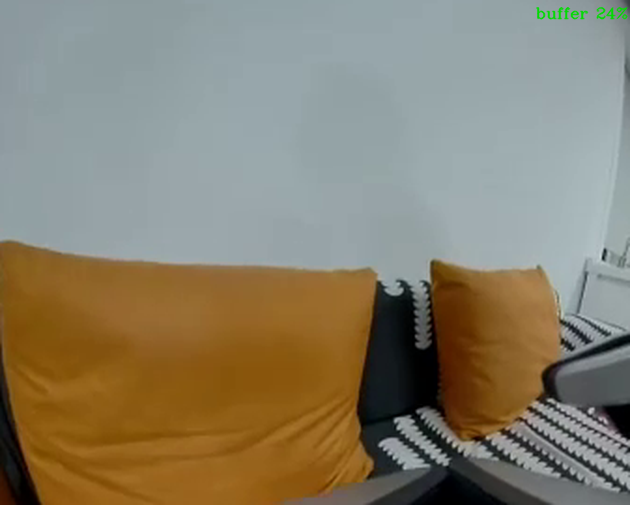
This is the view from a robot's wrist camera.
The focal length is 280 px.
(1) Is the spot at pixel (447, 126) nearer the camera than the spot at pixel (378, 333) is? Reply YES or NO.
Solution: NO.
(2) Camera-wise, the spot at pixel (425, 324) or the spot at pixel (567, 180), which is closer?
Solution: spot at pixel (425, 324)
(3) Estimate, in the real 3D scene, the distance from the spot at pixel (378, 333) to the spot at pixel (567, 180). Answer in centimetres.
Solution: 101.0
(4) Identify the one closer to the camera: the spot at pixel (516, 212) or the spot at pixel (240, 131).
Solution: spot at pixel (240, 131)
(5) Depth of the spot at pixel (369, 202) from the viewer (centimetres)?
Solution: 63.1
